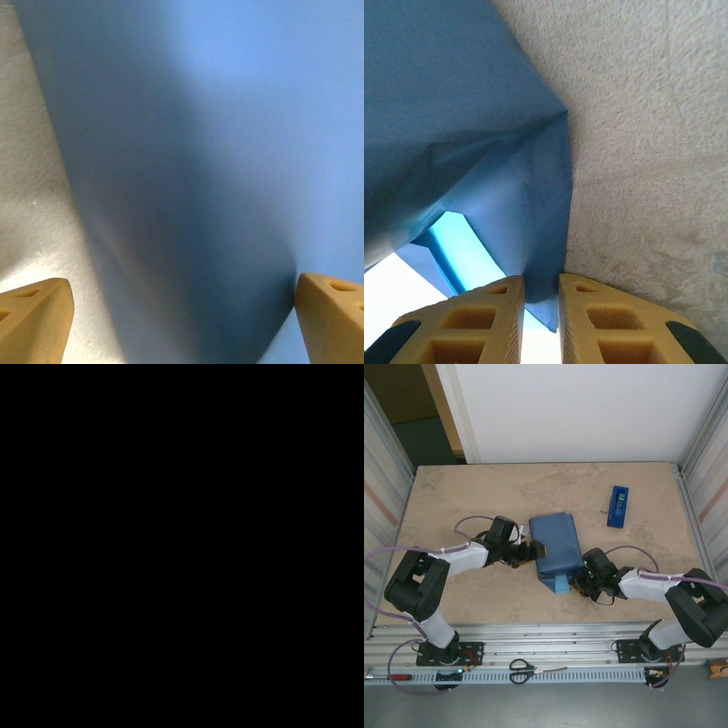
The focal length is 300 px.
Check whether the paper @ column 529, row 197 sits less than 70 mm away from the jaw tips.
(A) No
(B) Yes
B

